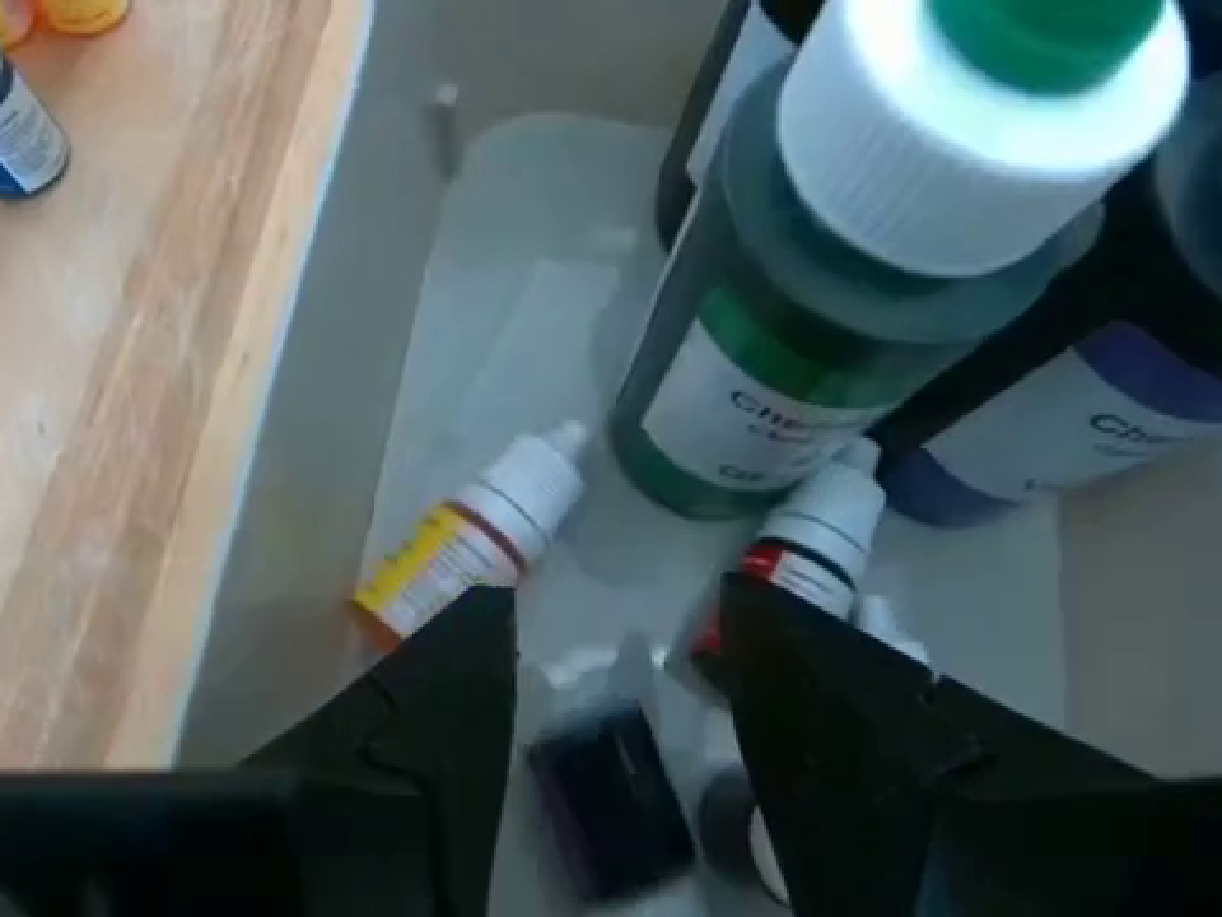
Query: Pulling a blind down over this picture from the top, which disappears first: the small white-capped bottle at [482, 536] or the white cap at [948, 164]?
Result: the white cap
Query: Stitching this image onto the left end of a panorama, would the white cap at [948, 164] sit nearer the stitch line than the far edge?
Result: yes
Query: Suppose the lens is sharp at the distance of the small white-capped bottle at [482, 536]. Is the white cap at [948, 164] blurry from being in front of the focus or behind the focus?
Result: in front of the focus
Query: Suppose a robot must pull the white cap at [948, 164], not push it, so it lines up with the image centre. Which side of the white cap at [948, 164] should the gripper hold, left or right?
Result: left
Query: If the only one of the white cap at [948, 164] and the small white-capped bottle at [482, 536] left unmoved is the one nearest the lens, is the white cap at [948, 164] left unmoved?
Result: yes
